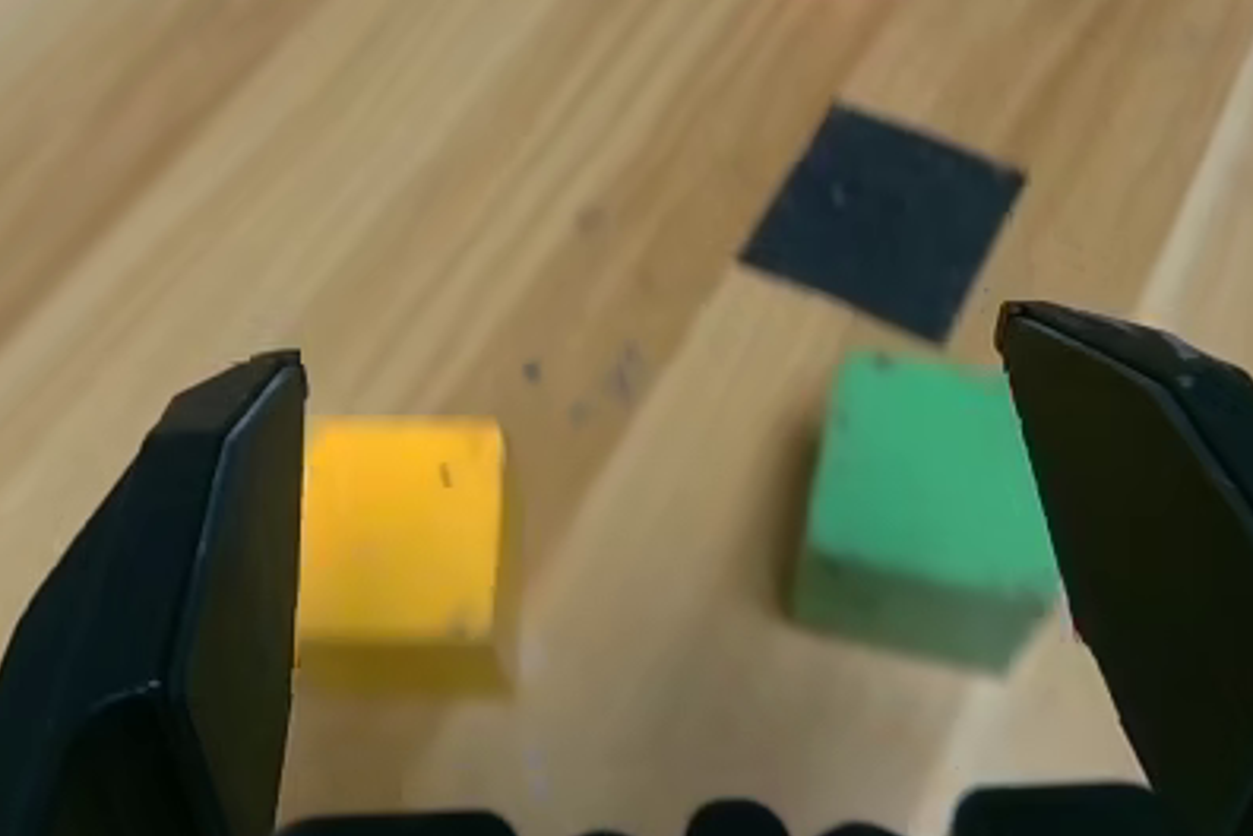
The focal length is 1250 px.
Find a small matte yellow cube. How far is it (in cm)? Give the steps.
Pixel: (403, 533)
Opposite edges: (408, 416), (408, 691)
Size in pixels = 691 - 416 = 275 px
Actual size ≈ 4.9 cm
Distance = focal length × actual size / size in pixels = 1250 × 4.9 / 275 = 22.3 cm
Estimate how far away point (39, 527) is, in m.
0.265
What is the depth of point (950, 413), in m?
0.215
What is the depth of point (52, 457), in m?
0.274
